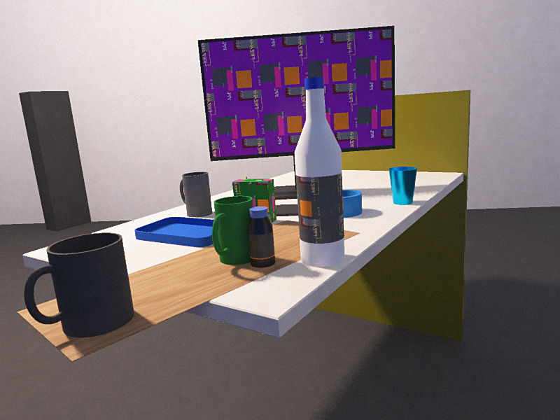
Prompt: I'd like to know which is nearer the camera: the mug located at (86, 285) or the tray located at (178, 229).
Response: the mug

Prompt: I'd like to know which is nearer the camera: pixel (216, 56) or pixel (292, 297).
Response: pixel (292, 297)

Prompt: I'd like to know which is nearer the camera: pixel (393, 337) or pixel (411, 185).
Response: pixel (411, 185)

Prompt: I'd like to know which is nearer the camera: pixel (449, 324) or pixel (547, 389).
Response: pixel (547, 389)

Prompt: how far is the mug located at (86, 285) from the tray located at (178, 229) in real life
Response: 0.48 m

